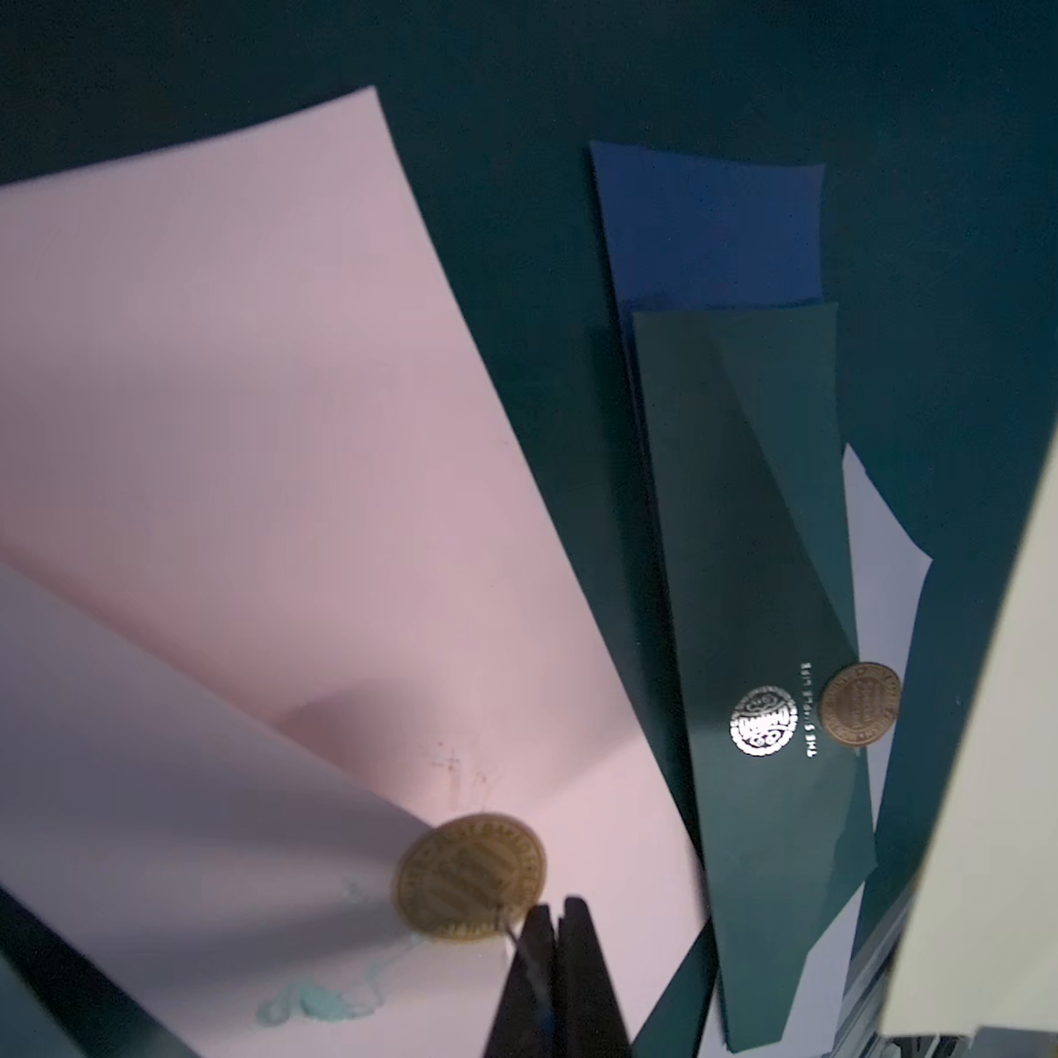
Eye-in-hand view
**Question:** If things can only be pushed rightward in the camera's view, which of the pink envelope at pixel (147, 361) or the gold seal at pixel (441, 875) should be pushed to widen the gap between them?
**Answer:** The gold seal

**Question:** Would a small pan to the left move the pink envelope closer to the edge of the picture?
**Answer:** No

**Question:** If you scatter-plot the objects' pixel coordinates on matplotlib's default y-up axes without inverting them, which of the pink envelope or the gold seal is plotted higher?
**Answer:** The gold seal

